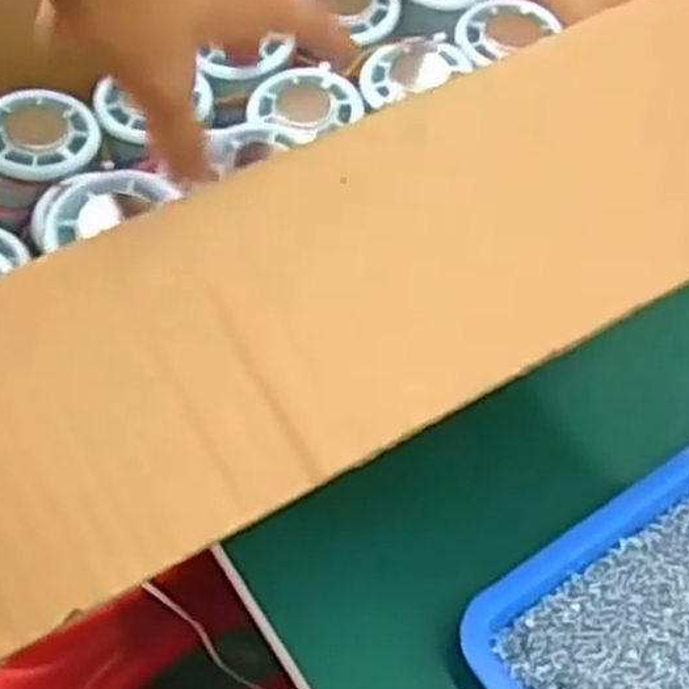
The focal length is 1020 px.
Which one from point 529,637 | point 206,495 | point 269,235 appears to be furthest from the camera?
point 529,637

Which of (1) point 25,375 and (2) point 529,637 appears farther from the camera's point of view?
(2) point 529,637

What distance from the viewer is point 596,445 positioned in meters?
0.507

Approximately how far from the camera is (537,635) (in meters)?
0.420

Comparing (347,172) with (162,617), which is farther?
(162,617)

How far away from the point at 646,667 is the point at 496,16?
1.099ft

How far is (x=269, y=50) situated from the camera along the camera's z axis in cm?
52.5

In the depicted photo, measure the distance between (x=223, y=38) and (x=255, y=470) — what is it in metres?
0.144

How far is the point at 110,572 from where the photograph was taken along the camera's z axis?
275mm

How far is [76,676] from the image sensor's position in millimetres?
732

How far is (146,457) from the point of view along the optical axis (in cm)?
29.1

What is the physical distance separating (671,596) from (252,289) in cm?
24.1

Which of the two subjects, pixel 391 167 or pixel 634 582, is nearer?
pixel 391 167

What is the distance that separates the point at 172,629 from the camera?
0.742 m

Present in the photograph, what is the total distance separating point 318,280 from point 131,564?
0.335 feet

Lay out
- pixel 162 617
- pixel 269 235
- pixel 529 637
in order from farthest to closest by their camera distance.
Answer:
pixel 162 617
pixel 529 637
pixel 269 235

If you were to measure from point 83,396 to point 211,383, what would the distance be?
3.7 cm

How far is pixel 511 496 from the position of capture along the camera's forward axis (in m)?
0.494

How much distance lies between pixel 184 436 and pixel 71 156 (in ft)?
0.773

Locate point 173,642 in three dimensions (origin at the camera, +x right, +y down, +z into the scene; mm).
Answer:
(-128, 223, 758)

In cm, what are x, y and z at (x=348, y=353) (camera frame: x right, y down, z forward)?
(0.1, 0.3, 30.9)

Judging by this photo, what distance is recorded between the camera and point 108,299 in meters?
0.306

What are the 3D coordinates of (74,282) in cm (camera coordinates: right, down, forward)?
(-8.1, -1.8, 30.6)
